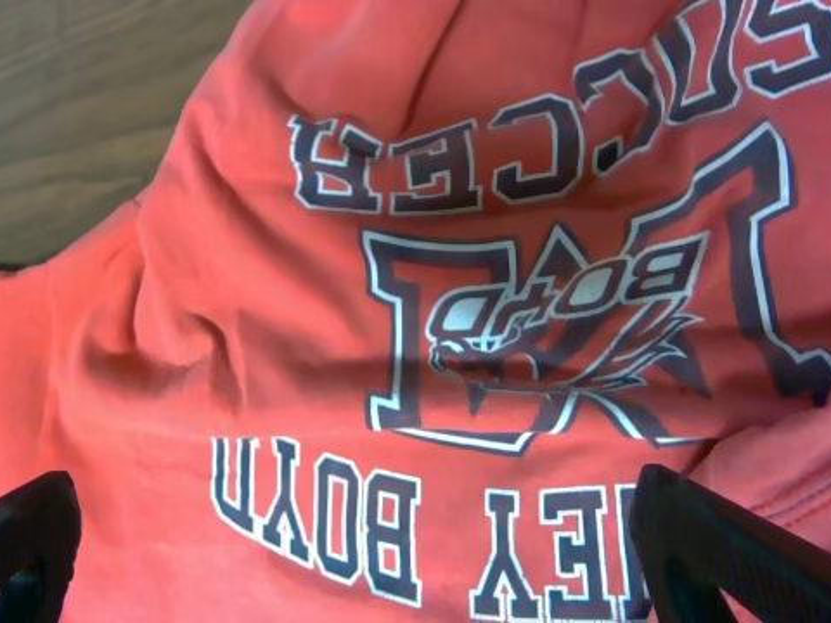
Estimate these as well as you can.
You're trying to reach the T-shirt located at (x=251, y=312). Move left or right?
Left
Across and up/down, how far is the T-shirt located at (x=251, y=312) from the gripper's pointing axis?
Left 3.9 cm / down 2.1 cm
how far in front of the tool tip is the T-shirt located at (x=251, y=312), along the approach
12.7 cm
